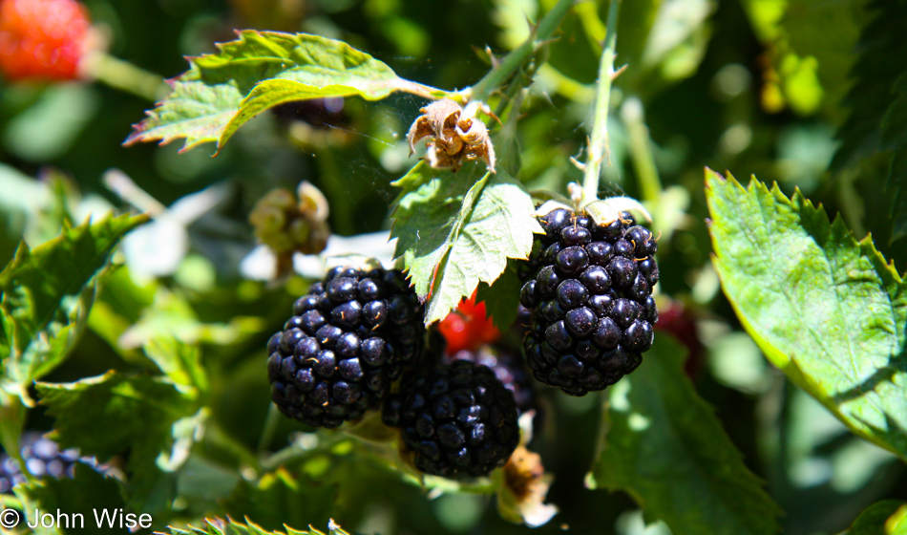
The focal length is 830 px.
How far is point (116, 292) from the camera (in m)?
0.172
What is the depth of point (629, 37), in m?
0.161
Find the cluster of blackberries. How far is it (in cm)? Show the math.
Pixel: (471, 386)
Endpoints: (273, 397), (651, 297)
Apparent span = √((651 - 273)² + (397 - 297)²) = 391 px
Physical span ≈ 5.5 cm
Distance = focal length · physical span / apparent span = 830 · 5.5 / 391 = 11.7 cm
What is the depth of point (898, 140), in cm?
13.3
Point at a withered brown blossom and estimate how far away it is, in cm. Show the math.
Pixel: (453, 135)
Endpoints: (412, 123), (494, 147)
Apparent span = √((494 - 412)² + (147 - 123)²) = 85 px
Physical span ≈ 1.2 cm
Distance = focal length · physical span / apparent span = 830 · 1.2 / 85 = 11.7 cm
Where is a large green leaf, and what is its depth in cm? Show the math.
Pixel: (263, 84)
Endpoints: (135, 127), (447, 93)
Apparent span = √((447 - 135)² + (127 - 93)²) = 314 px
Physical span ≈ 4.6 cm
Distance = focal length · physical span / apparent span = 830 · 4.6 / 314 = 12.2 cm
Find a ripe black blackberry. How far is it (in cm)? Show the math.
Pixel: (589, 300)
Endpoints: (576, 394), (599, 225)
Apparent span = √((599 - 576)² + (394 - 225)²) = 171 px
Physical span ≈ 2.2 cm
Distance = focal length · physical span / apparent span = 830 · 2.2 / 171 = 10.7 cm
